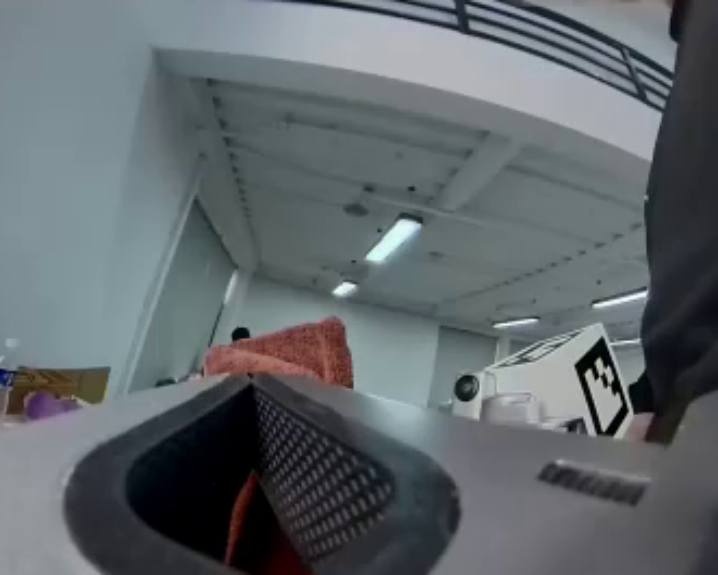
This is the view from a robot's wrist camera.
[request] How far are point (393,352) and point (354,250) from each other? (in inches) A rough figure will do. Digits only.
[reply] 83
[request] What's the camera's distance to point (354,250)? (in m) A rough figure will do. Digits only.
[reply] 4.21
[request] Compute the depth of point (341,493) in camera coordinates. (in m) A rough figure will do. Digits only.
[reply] 0.08
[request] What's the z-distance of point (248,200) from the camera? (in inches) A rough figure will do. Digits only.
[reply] 131
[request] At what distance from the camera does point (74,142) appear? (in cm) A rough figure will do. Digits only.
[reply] 84
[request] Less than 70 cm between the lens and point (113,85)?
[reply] no
